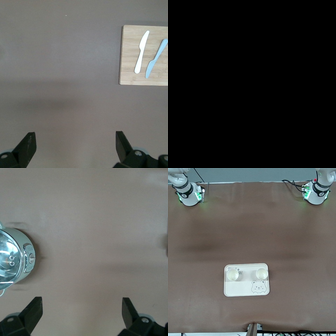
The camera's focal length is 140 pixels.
By my estimate, the surface at column 17, row 294 is 675 mm from the camera.
The camera depth at the surface at column 14, row 268 is 568 mm.
The distance from the surface at column 146, row 186 to the surface at column 14, row 268 is 672 mm.
Looking through the camera, the surface at column 146, row 186 is about 596 mm away.
distance from the surface at column 164, row 176 to the surface at column 17, row 294 is roughly 878 mm
By my estimate, the surface at column 55, row 299 is 672 mm from the camera.
Measured from the camera, the surface at column 167, row 220 is 610 mm away.
